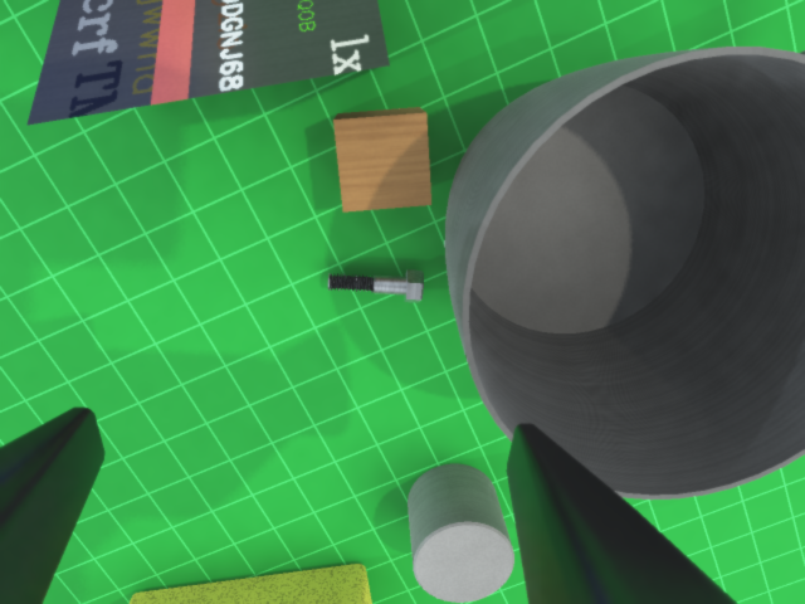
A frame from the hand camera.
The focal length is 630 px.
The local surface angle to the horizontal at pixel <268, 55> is 53 degrees.
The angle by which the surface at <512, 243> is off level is 0 degrees.
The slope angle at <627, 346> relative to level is 83 degrees.
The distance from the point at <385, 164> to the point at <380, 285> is 1.7 inches.
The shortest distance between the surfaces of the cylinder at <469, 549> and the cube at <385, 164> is 3.9 inches.
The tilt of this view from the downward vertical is 21 degrees.
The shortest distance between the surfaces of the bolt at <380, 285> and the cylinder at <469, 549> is 2.5 inches.
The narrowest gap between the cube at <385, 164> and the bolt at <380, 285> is 0.9 inches.
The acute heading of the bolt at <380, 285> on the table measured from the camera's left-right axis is 5 degrees.
